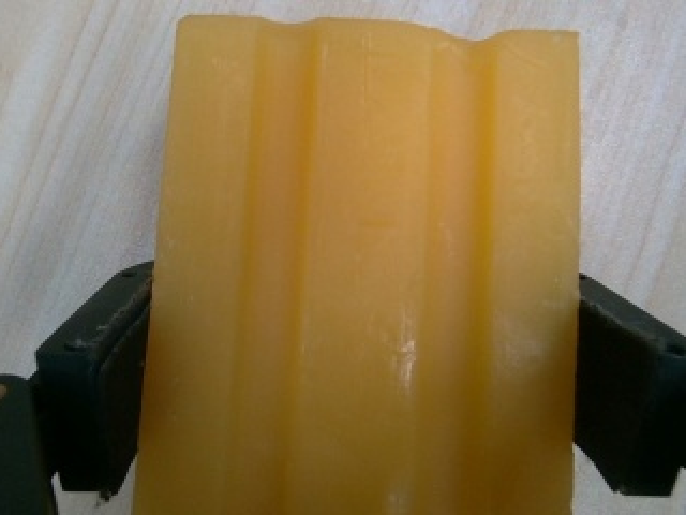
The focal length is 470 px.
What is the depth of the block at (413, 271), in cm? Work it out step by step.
True size: about 6.2 cm
Edges: (154, 263), (576, 277)
Size in the image = sqrt((576 - 154)^2 + (277 - 263)^2) = 422 px
Depth = focal length * true size / size in the image = 470 * 6.2 / 422 = 6.9 cm
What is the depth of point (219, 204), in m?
0.07
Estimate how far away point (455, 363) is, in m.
0.07
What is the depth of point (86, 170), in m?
0.11
